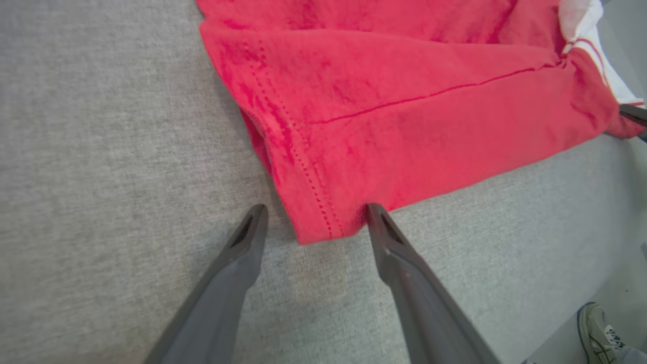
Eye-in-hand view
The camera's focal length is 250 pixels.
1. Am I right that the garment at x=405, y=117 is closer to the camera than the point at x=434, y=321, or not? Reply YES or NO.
NO.
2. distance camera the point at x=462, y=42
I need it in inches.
Approx. 5.9 in.
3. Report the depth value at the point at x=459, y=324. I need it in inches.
Approx. 2.2 in.
